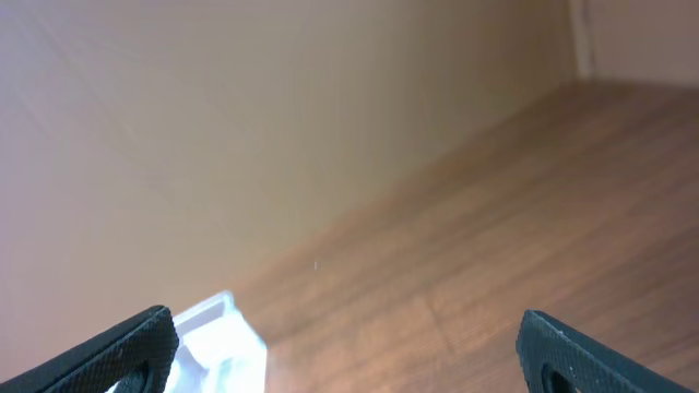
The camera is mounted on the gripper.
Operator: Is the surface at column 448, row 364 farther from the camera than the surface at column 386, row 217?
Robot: No
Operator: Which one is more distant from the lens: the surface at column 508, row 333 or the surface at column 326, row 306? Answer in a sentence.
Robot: Out of the surface at column 508, row 333 and the surface at column 326, row 306, the one further from the camera is the surface at column 326, row 306.
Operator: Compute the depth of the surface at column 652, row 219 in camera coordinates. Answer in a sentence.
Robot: In this image, the depth of the surface at column 652, row 219 is roughly 364mm.
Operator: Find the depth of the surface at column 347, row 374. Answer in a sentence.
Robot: Looking through the camera, the surface at column 347, row 374 is about 390mm away.
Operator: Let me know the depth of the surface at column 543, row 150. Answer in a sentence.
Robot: The camera sees the surface at column 543, row 150 at a depth of 552mm.
